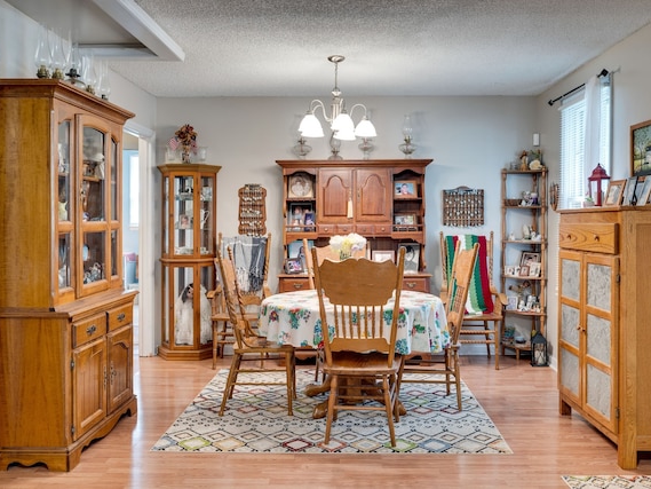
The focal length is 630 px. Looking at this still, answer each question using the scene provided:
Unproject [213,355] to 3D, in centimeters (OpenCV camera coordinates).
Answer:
(-104, 103, 579)

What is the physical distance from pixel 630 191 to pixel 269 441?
2790 millimetres

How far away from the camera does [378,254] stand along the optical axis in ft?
20.2

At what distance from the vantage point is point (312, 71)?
5288mm

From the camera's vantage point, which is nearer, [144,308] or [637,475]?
[637,475]

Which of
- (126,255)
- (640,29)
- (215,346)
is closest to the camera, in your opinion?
(640,29)

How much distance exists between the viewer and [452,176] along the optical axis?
6.34m

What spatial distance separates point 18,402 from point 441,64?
384 cm

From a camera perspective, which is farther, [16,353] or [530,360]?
[530,360]

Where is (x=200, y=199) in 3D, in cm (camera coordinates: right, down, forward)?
(-123, -44, 619)

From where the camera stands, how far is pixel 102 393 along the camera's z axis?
3722 millimetres

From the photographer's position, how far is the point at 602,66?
4.82 meters

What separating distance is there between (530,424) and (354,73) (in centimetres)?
312

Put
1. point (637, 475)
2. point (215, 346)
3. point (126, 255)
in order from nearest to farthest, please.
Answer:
point (637, 475) < point (215, 346) < point (126, 255)

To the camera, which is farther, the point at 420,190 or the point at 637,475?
the point at 420,190

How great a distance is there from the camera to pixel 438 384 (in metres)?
4.98

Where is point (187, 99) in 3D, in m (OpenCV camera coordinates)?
(-1.42, -1.49, 6.43)

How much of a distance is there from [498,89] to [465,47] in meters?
1.61

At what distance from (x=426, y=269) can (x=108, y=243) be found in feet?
10.9

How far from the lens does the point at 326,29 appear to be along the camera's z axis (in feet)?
13.5

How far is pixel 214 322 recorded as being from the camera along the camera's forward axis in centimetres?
584

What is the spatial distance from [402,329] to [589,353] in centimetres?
112

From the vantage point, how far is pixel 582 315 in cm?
383
